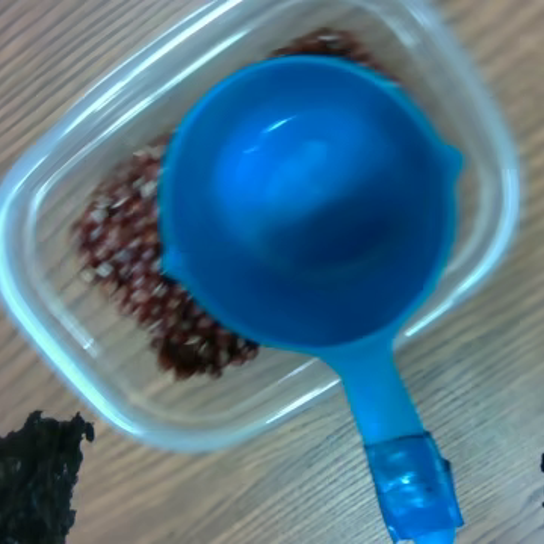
Getting the fingertips onto the blue scoop requires moving 0.006 m to the left, 0.016 m up and 0.108 m forward.
